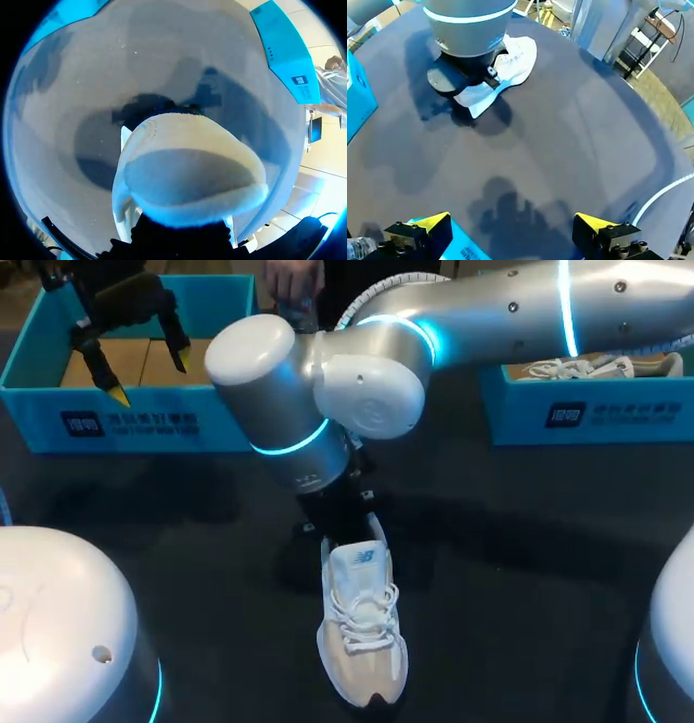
**For this image, determine the depth of point (442, 194). Roughly is fine.**
32 centimetres

**Depth to point (641, 216), please. Roughly is fine.**
32 centimetres

**Which is closer to the camera if you compare point (491, 159) and point (391, 68)?**
point (491, 159)

**Which has the larger depth value, point (498, 99) or point (617, 43)?**
point (617, 43)

**Where along the depth axis is point (407, 69), counting from the camera? Roughly is fine.**
46 centimetres

**How much is the distance from point (498, 99) to point (391, 68)? Roughly is fine.**
45 centimetres

